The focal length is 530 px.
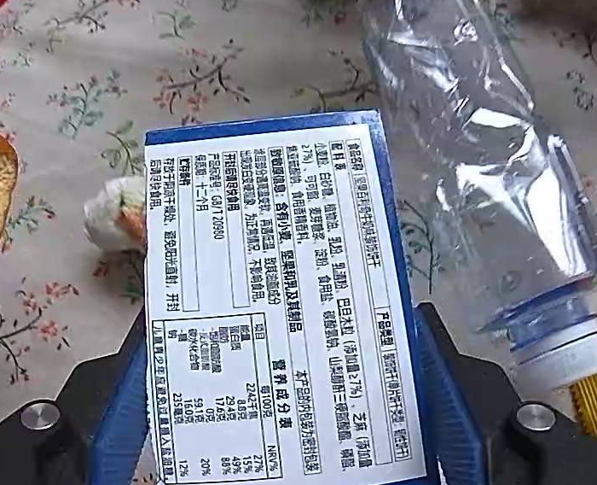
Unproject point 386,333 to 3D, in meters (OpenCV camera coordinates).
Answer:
(0.018, 0.019, 0.105)

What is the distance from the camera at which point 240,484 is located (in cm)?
9.5

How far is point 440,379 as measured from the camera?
0.307ft

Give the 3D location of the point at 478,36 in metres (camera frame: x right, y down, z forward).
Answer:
(0.071, -0.079, 0.185)

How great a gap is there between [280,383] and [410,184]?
0.457 feet

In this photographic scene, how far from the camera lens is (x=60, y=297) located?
23.3 cm

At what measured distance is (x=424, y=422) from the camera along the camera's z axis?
3.89 inches

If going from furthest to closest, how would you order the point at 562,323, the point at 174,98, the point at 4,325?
the point at 174,98, the point at 4,325, the point at 562,323

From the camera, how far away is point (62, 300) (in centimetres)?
23.3

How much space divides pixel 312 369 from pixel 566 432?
0.050m

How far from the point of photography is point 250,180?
0.115m

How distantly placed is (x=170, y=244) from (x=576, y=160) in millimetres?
184

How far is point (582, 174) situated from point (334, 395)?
0.169 m

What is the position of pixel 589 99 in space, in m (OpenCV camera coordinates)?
(0.139, -0.064, 0.216)

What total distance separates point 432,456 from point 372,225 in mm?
50

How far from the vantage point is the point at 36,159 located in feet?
0.881

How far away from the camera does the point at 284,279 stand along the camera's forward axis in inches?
4.27

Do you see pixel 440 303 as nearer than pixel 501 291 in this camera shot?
No

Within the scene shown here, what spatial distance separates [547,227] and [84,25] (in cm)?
29.9

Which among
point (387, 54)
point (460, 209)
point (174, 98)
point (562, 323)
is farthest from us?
point (174, 98)

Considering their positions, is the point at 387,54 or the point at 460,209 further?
the point at 387,54

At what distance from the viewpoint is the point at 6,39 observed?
32.3 centimetres

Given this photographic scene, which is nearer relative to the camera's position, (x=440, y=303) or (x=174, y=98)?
(x=440, y=303)
